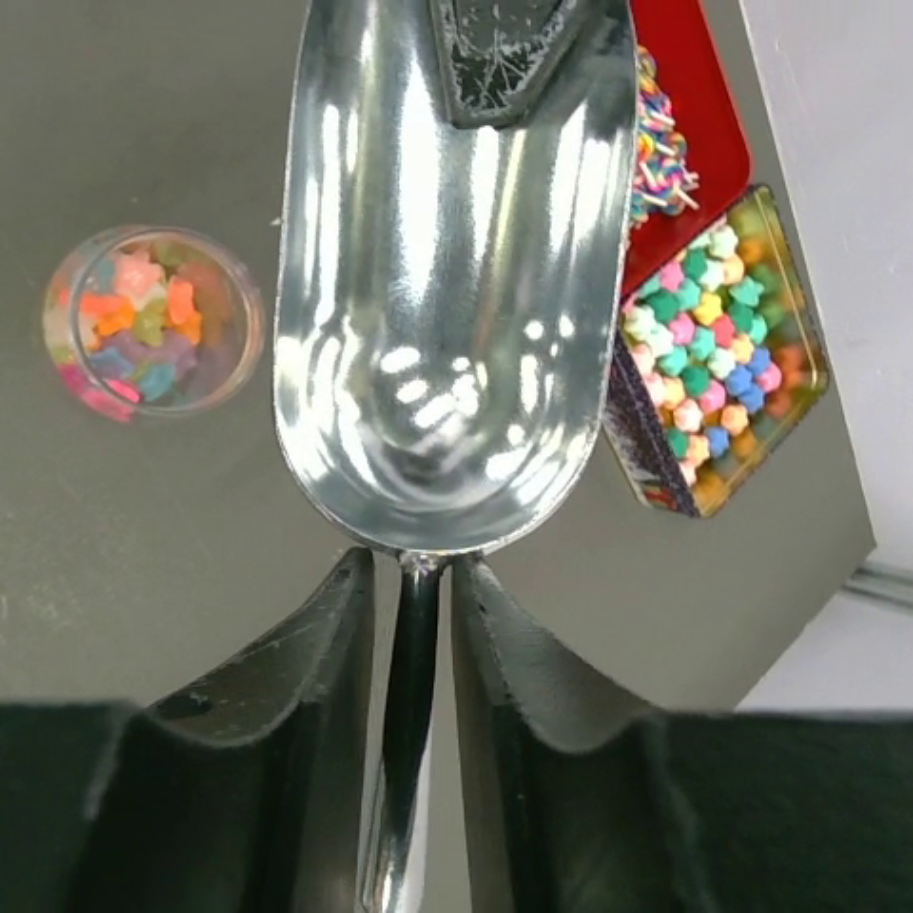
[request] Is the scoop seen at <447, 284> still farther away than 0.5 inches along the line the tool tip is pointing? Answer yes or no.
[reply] yes
